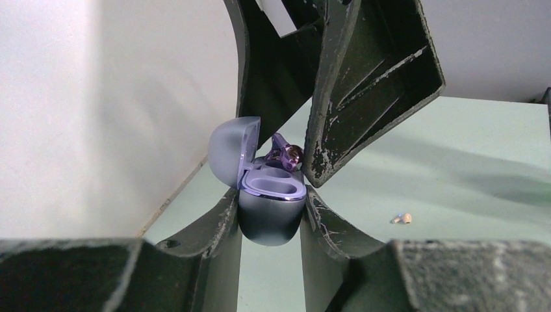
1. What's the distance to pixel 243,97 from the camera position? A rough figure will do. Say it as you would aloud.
Nineteen centimetres
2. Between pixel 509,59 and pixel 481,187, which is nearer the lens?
Pixel 481,187
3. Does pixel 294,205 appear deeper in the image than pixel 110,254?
Yes
